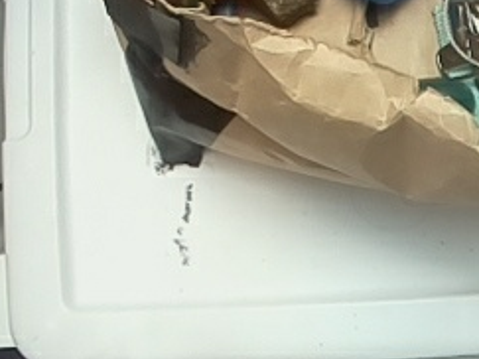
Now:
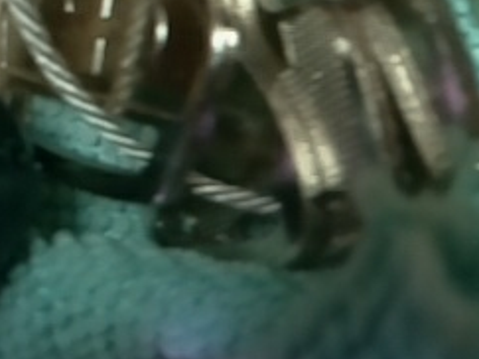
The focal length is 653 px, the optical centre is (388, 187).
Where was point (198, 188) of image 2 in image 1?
out of view
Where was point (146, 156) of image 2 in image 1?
out of view
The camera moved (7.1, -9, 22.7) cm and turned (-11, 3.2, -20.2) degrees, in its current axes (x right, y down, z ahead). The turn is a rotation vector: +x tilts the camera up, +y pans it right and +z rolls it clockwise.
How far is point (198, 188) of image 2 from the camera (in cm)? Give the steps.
Same point in image 1: out of view, so can't triangulate
Depth ≈ 4.9 cm
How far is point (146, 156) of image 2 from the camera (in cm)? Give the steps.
Same point in image 1: out of view, so can't triangulate
Depth ≈ 4.9 cm
